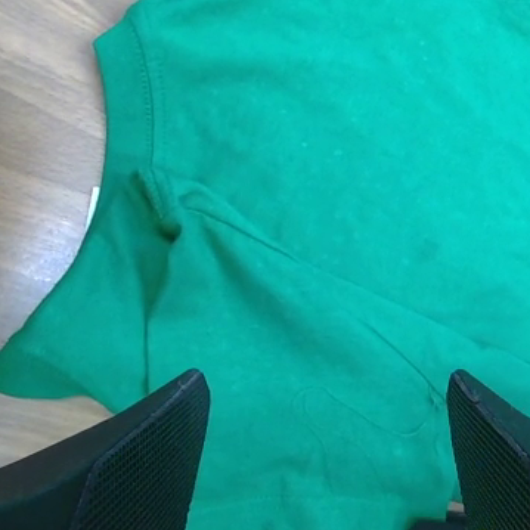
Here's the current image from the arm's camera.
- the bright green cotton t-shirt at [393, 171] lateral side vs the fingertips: Right
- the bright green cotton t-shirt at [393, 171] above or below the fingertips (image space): Above
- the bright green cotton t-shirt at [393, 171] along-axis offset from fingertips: 189 millimetres
